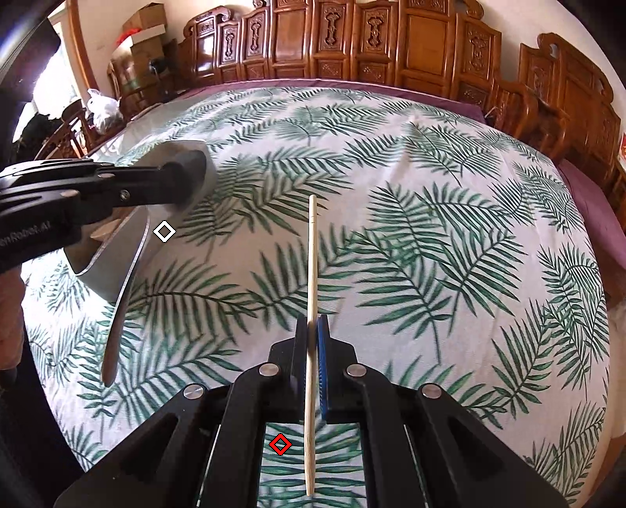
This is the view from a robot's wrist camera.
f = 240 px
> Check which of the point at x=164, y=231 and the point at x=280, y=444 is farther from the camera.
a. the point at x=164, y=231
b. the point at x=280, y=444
a
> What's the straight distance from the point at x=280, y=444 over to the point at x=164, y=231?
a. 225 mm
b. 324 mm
a
